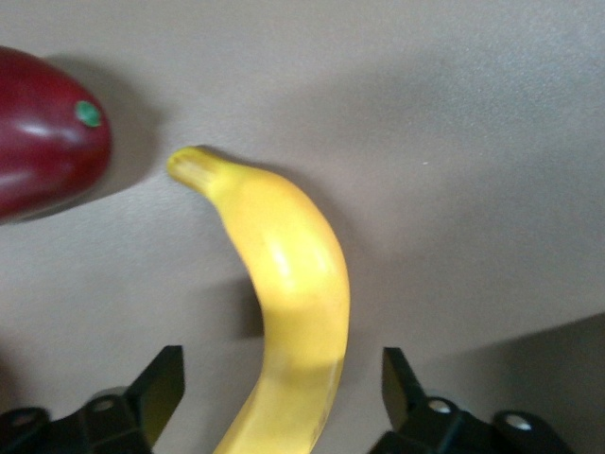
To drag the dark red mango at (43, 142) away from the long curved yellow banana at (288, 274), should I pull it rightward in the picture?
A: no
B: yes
A

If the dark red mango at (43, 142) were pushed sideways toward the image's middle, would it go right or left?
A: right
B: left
A

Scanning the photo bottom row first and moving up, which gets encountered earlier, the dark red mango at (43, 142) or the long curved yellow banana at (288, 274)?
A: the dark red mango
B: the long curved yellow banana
B

